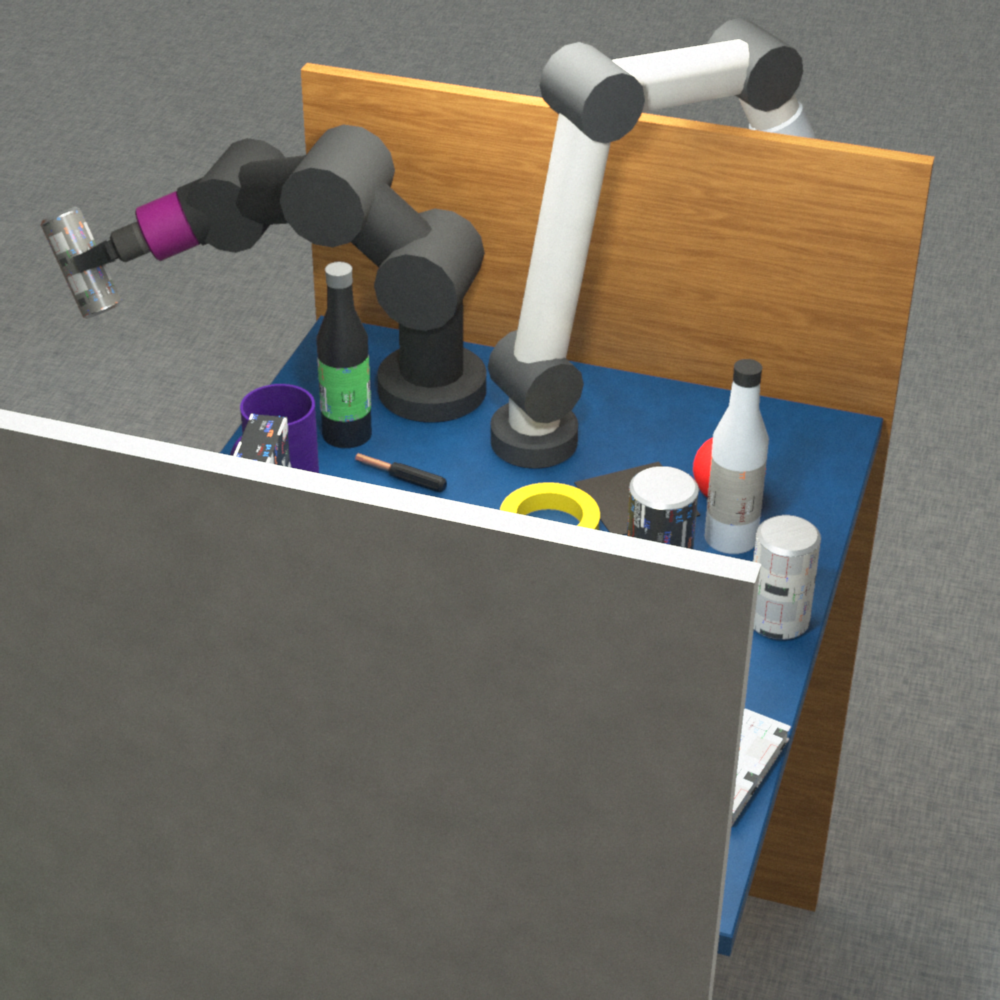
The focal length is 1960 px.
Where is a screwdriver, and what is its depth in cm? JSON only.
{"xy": [408, 473], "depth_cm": 228.4}
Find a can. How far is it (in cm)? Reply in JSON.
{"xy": [785, 576], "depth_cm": 202.3}
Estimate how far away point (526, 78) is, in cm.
522.7
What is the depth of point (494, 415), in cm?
234.5
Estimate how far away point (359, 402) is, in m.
2.315
